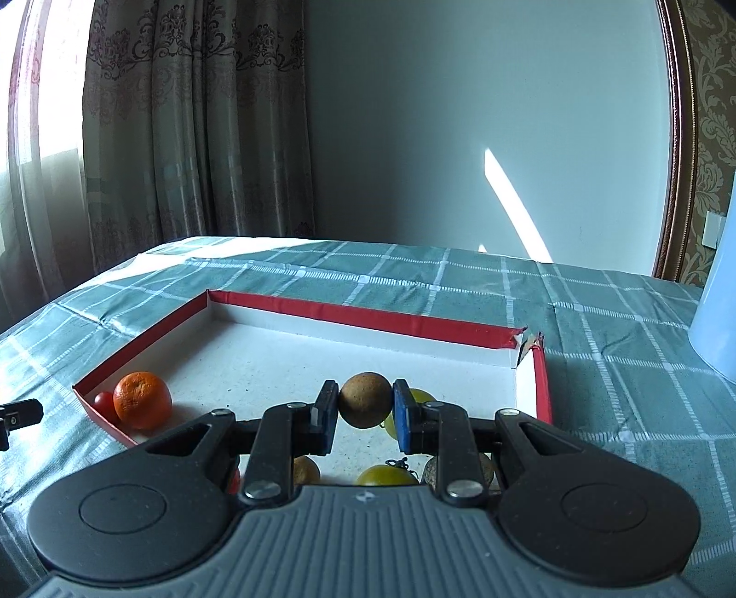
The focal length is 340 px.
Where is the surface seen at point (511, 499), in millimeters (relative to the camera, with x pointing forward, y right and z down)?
(51, 26, 35)

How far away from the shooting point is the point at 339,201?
4.110ft

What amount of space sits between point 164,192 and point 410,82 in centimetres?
81.7

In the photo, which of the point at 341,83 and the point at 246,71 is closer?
the point at 246,71

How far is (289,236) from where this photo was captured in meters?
1.29

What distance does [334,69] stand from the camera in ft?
3.41

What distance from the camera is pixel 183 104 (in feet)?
2.42

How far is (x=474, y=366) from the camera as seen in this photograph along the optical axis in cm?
26.6

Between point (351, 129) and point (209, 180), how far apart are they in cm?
52.0

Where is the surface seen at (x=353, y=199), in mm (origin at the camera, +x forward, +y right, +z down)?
(1218, -38, -388)

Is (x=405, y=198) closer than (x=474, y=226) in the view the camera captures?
No

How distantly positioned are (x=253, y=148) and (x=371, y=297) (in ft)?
3.10

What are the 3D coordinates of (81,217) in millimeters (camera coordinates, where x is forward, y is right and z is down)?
(668, -755, -235)

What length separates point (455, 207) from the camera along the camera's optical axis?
1025 mm

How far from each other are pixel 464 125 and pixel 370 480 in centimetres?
101.8

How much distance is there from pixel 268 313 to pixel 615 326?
0.38 metres

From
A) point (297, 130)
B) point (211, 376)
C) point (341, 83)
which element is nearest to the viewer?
point (211, 376)

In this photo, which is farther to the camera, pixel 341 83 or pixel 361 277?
pixel 341 83

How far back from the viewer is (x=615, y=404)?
211 mm

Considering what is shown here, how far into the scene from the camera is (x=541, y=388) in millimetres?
200

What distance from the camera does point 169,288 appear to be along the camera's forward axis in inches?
17.15

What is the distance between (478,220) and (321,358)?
0.87 m

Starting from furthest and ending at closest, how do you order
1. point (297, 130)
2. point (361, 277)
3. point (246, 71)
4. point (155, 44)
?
point (297, 130), point (246, 71), point (155, 44), point (361, 277)
